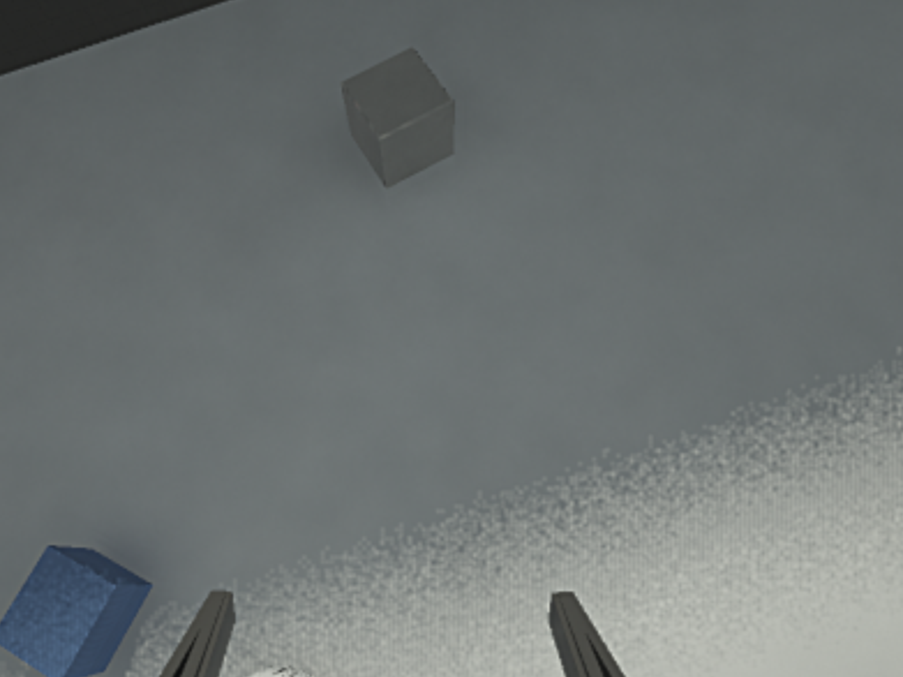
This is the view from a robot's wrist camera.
Question: What's the approach-axis offset to the block @ (400, 116) from the fingertips? (Unit: millimeters)
Answer: 244

Question: Where does the block @ (72, 613) sit laterally compared with the fingertips? (Unit: millimeters) Count right as positive.
Answer: -130

Question: The spot at (892, 470) closer than 440mm to the fingertips?
Answer: yes

Question: What is the Euclidean distance from the gripper fingertips to the spot at (763, 456)? (Unit: millimeters)
Answer: 241

